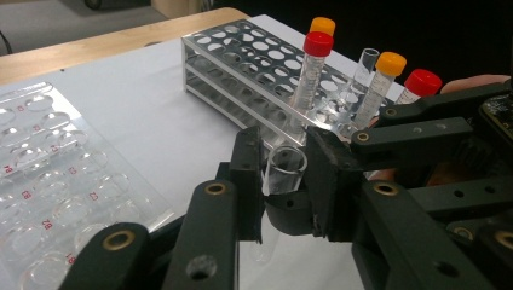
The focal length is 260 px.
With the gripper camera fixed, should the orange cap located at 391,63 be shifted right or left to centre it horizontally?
left
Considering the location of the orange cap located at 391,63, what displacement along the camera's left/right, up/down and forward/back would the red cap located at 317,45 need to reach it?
right: 6.3 centimetres, down: 0.7 centimetres, forward: 1.8 centimetres
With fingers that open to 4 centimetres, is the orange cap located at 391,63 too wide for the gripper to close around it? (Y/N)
N
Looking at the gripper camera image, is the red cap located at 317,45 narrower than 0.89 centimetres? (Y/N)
N
